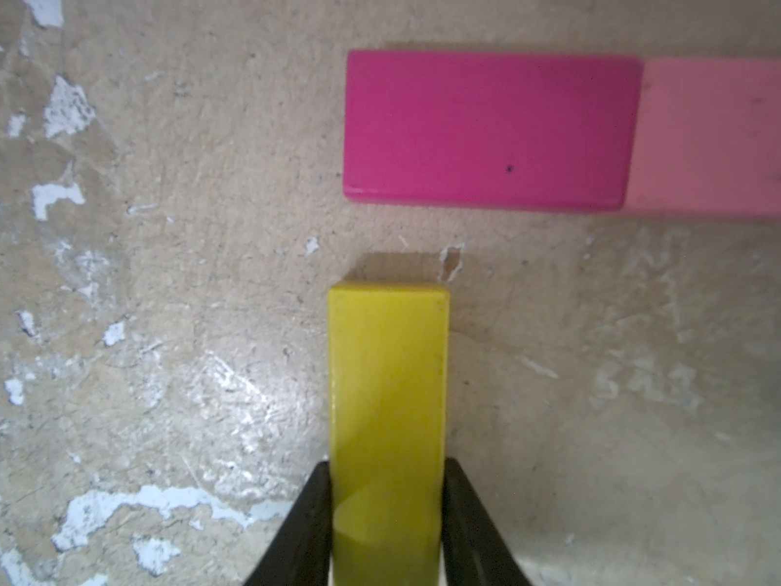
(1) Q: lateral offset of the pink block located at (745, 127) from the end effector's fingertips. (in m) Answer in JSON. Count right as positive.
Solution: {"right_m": 0.07}
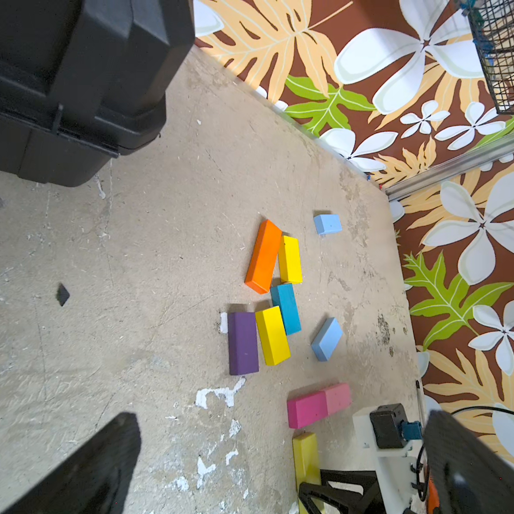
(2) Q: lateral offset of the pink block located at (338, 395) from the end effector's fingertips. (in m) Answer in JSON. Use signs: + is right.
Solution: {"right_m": 0.07}
